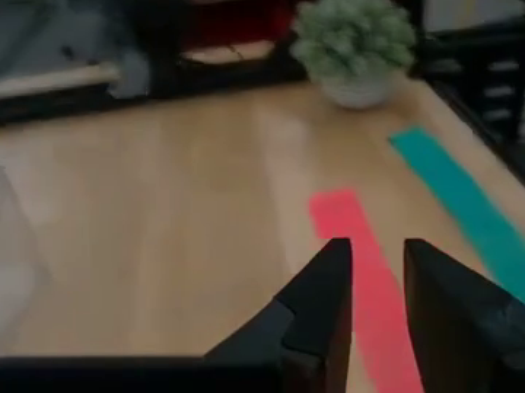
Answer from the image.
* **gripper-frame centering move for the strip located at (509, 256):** right by 0.134 m and down by 0.139 m
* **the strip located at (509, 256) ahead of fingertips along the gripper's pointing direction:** 0.249 m
